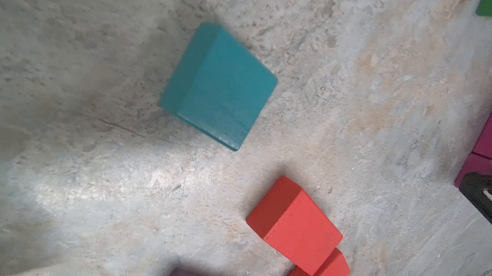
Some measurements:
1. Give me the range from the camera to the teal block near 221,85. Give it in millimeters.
I'd estimate 94 mm.
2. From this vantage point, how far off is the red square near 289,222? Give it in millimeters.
The camera is 142 mm from the red square near 289,222.
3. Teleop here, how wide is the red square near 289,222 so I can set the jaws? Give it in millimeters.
Best guess: 28 mm.
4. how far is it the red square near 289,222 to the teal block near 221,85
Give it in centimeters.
I get 8 cm.
